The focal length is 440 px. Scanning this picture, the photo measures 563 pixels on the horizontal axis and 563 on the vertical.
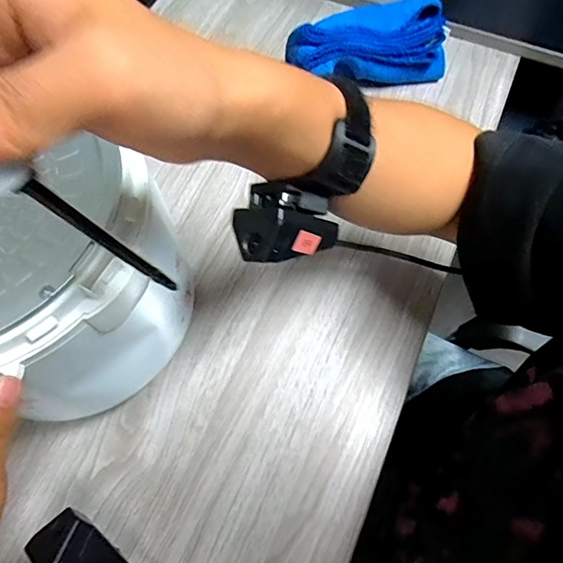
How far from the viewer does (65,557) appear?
223mm

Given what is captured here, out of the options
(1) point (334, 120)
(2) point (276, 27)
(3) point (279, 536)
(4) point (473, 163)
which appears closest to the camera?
(1) point (334, 120)

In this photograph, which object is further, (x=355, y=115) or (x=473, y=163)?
(x=473, y=163)

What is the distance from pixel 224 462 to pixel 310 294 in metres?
0.17

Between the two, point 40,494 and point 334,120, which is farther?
point 40,494

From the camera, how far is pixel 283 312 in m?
0.42

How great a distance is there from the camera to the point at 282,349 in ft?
1.33

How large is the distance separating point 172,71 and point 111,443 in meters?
0.33

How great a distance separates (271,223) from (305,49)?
1.070ft

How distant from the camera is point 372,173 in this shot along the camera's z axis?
0.813 feet

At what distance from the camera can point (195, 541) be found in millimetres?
342

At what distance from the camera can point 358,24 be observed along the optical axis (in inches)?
18.78

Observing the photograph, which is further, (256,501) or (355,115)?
(256,501)

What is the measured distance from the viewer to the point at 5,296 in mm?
228

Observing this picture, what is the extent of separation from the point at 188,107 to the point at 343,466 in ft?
1.03

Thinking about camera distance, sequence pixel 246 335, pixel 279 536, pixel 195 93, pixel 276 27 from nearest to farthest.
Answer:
1. pixel 195 93
2. pixel 279 536
3. pixel 246 335
4. pixel 276 27

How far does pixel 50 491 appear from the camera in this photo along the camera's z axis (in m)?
0.36

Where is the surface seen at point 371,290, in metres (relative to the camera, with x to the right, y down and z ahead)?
(0.087, 0.009, 0.428)

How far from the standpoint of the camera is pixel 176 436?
1.229 ft

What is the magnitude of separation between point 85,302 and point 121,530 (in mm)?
215

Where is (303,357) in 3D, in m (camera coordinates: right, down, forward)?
(0.020, 0.070, 0.402)

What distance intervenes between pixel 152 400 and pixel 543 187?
0.34 m

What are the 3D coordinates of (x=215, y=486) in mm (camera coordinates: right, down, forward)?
(-54, 167, 359)
